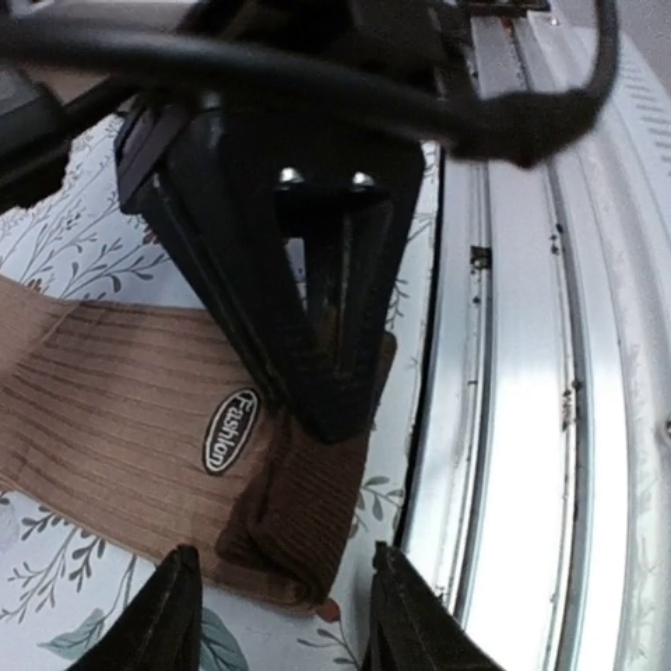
Operator: Could you estimate how far the oval label located at x=229, y=427 is from the fingertips of the gripper in cm?
Robot: ~5.0 cm
Operator: How deep is the brown knit located at x=84, y=406 relative to the fingertips, in the gripper's pointing direction in cm?
Robot: ~5.9 cm
Operator: To aim straight at the brown knit located at x=84, y=406, how far up or down in the gripper's frame should the gripper travel in cm?
Robot: up 0.1 cm
Operator: Quick one: lateral offset from the jaws to the brown knit located at x=84, y=406 in cm?
Robot: left 6.6 cm
